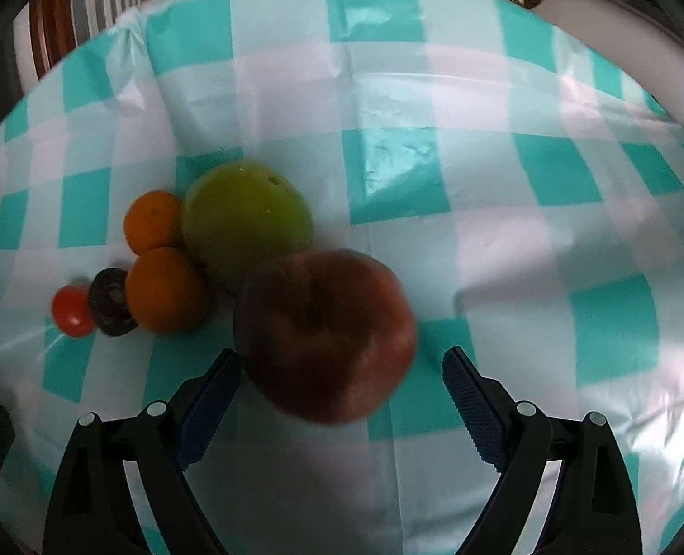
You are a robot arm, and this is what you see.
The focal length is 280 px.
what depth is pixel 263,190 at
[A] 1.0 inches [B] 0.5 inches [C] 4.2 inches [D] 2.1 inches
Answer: C
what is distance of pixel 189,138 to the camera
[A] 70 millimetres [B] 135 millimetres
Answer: B
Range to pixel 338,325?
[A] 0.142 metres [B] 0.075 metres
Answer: B
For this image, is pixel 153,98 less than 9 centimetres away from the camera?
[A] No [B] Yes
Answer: A
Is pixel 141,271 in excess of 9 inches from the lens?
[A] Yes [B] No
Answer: B
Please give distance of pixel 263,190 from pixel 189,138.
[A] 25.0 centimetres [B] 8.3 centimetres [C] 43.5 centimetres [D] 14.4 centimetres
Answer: B
